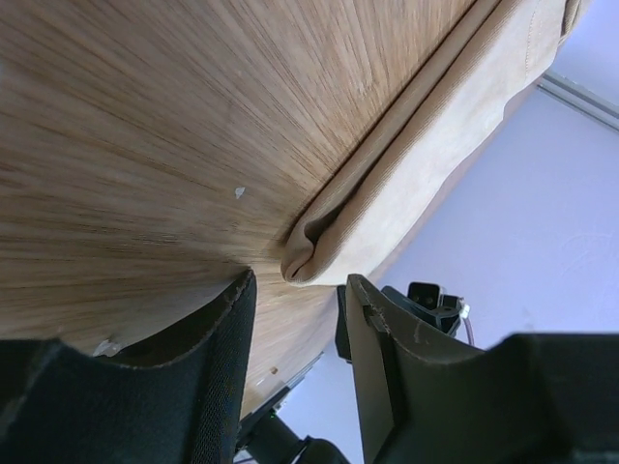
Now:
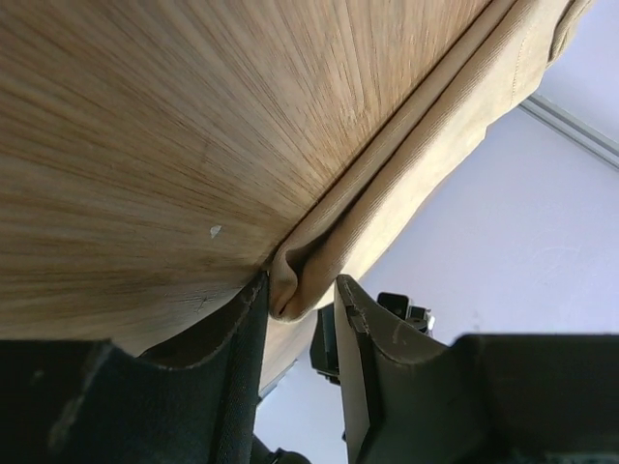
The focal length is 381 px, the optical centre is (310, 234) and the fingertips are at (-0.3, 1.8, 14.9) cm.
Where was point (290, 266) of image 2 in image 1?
[307, 237]
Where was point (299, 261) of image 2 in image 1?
[319, 233]
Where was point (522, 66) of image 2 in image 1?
[534, 41]
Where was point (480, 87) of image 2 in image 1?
[487, 60]
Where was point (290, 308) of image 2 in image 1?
[303, 270]
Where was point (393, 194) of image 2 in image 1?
[405, 168]
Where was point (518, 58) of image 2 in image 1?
[529, 33]
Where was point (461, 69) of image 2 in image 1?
[467, 43]
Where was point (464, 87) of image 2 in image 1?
[470, 60]
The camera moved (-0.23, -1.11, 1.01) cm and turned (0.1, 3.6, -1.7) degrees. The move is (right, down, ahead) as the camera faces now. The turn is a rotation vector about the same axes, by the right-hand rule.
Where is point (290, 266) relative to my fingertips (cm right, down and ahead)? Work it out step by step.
In image 1: (307, 237)
Lens distortion: small
Without the rotation = (307, 237) rotated by (-0.1, -3.6, 1.7) degrees = (283, 237)
Disparity in y = 237 − 266 = -29 px
Pixels from centre = 237 − 234 = 3 px
Depth = (focal length × move down − pixels from centre × move ahead) / disparity = (381 × (-1.11) − 3 × 1.01) / (-29) = (-422.91 − 3.03) / (-29) = -425.94 / (-29) = 14.7 cm
Right of the camera = (x − centre x) × depth / focal length = (290 − 310) × 14.7 / 381 = -0.8 cm
Down from the camera = (y − centre y) × depth / focal length = (266 − 234) × 14.7 / 381 = 1.2 cm
Offset = (right, down, depth) − fingertips = (-0.8, 1.2, 14.7) − (-0.3, 1.8, 14.9) = (-0.5, -0.6, -0.2) cm
Between the fingers? yes
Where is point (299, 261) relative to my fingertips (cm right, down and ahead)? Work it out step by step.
In image 1: (319, 233)
Lens distortion: small
Without the rotation = (319, 233) rotated by (-0.1, -3.6, 1.7) degrees = (295, 234)
Disparity in y = 234 − 261 = -27 px
Pixels from centre = 234 − 234 = 0 px
Depth = (focal length × move down − pixels from centre × move ahead) / disparity = (381 × (-1.11) − 0 × 1.01) / (-27) = (-422.91 − 0) / (-27) = -422.91 / (-27) = 15.7 cm
Right of the camera = (x − centre x) × depth / focal length = (299 − 310) × 15.7 / 381 = -0.5 cm
Down from the camera = (y − centre y) × depth / focal length = (261 − 234) × 15.7 / 381 = 1.1 cm
Offset = (right, down, depth) − fingertips = (-0.5, 1.1, 15.7) − (-0.3, 1.8, 14.9) = (-0.2, -0.7, 0.8) cm
Between the fingers? maybe
